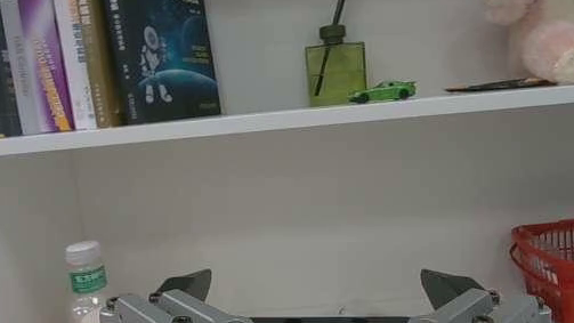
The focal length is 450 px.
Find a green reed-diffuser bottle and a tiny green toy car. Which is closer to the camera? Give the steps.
Green reed-diffuser bottle: pixel (337, 69), depth ≈ 67.4 cm
Tiny green toy car: pixel (382, 93), depth ≈ 54.4 cm
Depths: 54.4 < 67.4
Closer: tiny green toy car
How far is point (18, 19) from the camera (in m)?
0.543
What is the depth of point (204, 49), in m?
0.675
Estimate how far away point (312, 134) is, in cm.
72.4
